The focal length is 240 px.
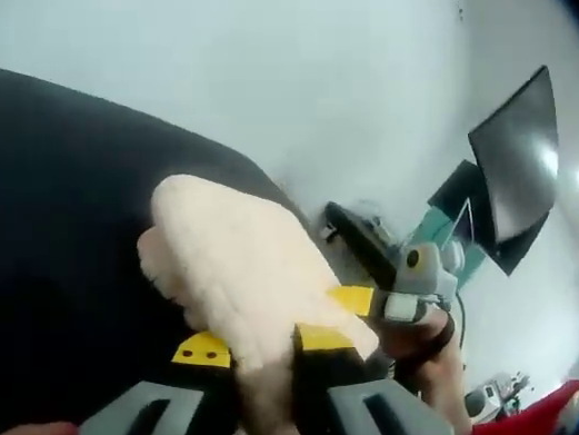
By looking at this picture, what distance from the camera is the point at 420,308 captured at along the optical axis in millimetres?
213

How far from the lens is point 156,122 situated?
0.441 m

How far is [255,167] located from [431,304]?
2.010ft

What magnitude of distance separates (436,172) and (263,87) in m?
1.787

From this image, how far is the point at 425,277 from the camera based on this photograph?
0.808 feet

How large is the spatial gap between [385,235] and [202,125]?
3.880 ft

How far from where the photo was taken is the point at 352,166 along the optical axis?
106.4 centimetres

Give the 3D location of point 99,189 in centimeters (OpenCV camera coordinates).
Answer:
(-20.0, -3.1, 18.9)

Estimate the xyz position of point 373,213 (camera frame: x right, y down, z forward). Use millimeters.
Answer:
(574, -32, 1528)

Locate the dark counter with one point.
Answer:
[30, 211]

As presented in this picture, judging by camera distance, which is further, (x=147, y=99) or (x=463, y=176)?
(x=463, y=176)

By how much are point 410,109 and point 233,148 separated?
0.894 m

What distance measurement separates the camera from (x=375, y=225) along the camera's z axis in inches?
54.58

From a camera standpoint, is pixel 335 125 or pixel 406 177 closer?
pixel 335 125

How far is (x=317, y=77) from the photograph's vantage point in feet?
2.084

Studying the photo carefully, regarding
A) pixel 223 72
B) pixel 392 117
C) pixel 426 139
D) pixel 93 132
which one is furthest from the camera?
pixel 426 139

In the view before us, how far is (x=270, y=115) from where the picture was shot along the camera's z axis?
0.662 m

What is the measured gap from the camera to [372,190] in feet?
4.334
